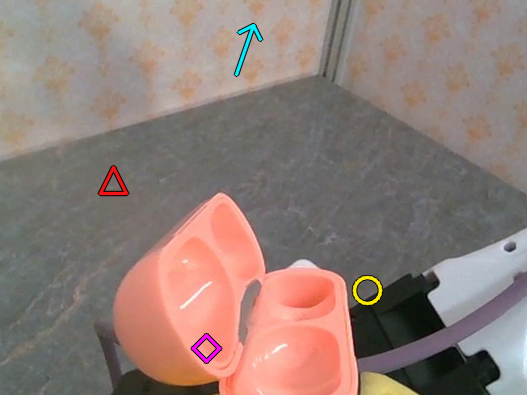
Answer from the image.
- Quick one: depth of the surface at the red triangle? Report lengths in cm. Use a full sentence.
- The camera depth at the surface at the red triangle is 67.9 centimeters.
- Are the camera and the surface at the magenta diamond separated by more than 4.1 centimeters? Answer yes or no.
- yes
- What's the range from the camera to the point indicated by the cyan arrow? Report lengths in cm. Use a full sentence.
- The distance from the camera to the point indicated by the cyan arrow is 88.2 centimeters.
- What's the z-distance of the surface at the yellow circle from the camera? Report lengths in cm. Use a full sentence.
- The surface at the yellow circle has a depth from the camera of 57.1 centimeters.
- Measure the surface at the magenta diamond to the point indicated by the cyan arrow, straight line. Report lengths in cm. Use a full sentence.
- The distance of the surface at the magenta diamond from the point indicated by the cyan arrow is about 87.1 centimeters.
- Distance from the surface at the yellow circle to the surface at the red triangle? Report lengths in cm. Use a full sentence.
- The vector from the surface at the red triangle to the surface at the yellow circle has a length of 36.8 centimeters.
